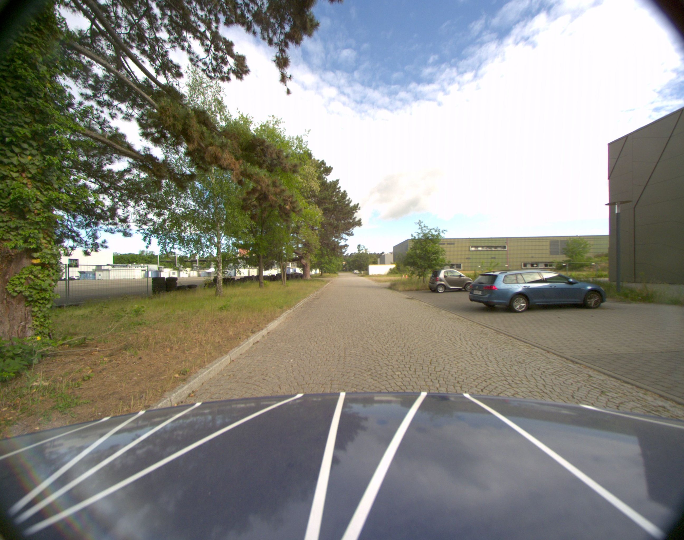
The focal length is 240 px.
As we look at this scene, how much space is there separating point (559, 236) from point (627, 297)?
3150 inches

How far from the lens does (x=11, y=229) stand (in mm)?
2984

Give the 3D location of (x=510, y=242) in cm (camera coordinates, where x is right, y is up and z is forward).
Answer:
(4907, 882, 7039)

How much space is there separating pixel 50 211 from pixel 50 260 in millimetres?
753

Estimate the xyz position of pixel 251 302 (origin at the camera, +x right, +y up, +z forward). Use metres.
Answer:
(-3.30, -1.08, 8.60)

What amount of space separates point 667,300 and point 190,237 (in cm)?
2061

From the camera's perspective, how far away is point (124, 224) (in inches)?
335

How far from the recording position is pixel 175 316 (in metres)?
6.84

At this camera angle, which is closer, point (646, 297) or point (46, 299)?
point (46, 299)

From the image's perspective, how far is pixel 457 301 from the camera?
12.5 metres

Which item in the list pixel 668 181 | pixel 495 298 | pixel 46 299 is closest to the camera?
pixel 46 299

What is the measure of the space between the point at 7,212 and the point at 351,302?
1113cm

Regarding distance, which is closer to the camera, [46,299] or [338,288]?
[46,299]

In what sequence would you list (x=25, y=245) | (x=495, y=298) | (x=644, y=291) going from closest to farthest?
(x=25, y=245) < (x=495, y=298) < (x=644, y=291)

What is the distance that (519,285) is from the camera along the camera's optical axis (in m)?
8.35

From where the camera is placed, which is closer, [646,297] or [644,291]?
[646,297]

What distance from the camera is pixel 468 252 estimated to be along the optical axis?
70.5 metres

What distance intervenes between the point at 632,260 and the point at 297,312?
21.9m

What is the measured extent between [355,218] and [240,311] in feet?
72.5

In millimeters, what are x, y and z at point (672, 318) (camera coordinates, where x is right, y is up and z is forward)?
(9732, -1346, 7102)

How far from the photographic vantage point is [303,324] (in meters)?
7.85

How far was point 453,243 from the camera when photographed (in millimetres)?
70720

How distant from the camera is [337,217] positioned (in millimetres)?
23785
